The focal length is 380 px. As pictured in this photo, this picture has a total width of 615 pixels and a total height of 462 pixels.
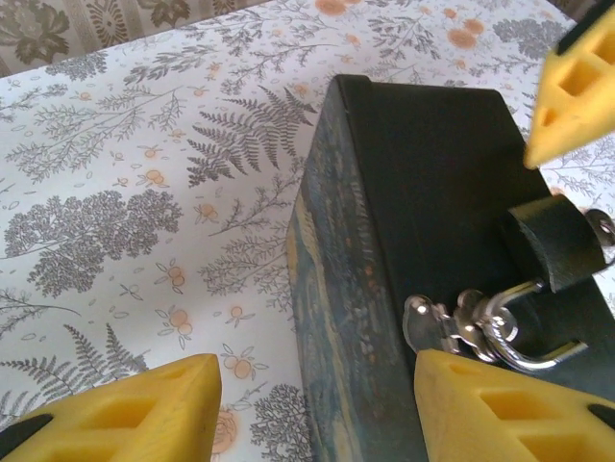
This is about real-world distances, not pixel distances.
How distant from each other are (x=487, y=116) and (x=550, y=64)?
39 mm

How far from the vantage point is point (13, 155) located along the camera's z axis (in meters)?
0.32

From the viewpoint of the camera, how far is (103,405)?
6.9cm

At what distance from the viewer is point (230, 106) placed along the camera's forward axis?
383 millimetres

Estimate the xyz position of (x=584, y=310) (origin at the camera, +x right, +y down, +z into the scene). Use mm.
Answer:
(96, 28, 130)

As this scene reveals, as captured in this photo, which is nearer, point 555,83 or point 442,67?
point 555,83

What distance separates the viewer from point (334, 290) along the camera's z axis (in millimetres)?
181

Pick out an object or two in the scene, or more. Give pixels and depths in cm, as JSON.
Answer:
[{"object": "metal clasp", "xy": [461, 322], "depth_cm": 11.8}]

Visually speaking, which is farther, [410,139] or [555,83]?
[410,139]

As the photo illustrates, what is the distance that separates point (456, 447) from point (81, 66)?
455mm

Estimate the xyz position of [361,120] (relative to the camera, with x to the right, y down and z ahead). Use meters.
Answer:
(0.021, -0.046, 0.155)

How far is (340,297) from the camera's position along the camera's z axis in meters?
0.17

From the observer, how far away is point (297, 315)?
27.7cm

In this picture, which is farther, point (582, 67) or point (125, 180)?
point (125, 180)

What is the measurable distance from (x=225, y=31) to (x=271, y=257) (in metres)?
0.29

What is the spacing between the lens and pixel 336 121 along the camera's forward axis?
6.54 inches

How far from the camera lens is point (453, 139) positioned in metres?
0.16

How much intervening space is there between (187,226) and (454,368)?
0.896 ft
